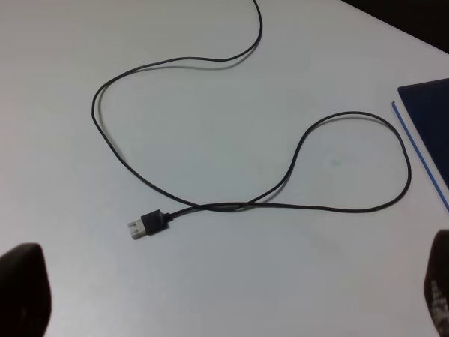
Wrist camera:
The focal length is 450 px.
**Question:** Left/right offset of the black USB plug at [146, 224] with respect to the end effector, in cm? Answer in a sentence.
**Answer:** The lateral shift required before the jaws line up with the black USB plug at [146, 224] is 5.9 cm to the left.

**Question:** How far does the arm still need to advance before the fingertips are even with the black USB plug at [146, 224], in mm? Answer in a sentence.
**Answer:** Only counting the approach direction, the black USB plug at [146, 224] is forward of the fingertip plane by 206 mm.

